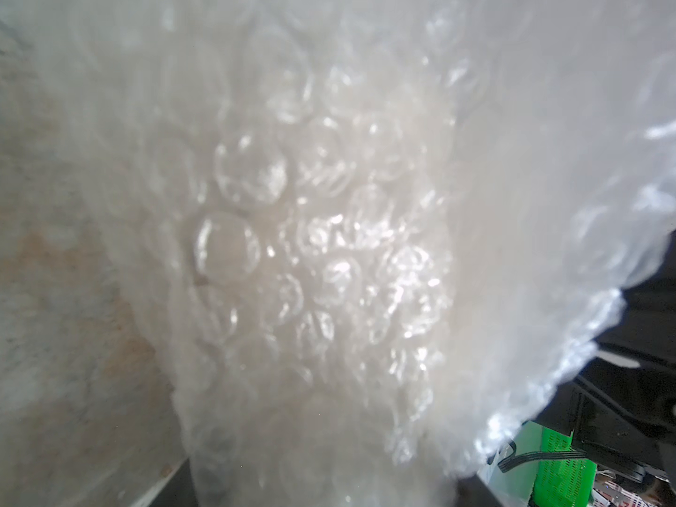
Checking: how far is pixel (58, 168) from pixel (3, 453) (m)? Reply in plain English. It's about 0.055 m.
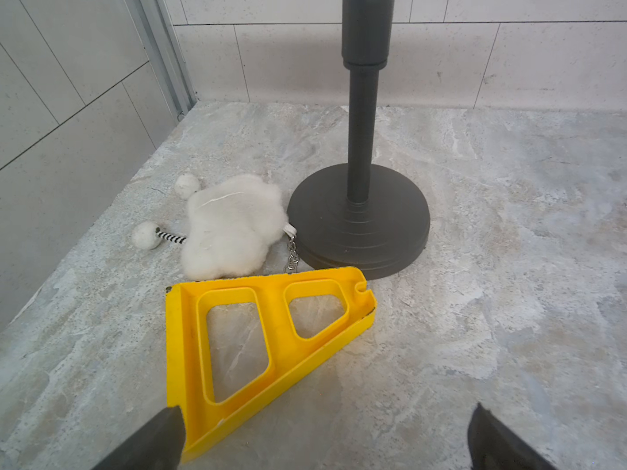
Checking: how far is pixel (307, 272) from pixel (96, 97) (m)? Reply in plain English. It's about 0.298 m.
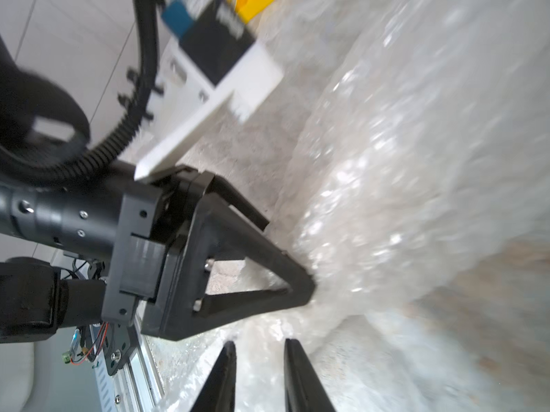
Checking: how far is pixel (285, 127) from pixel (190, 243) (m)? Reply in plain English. It's about 0.172 m.
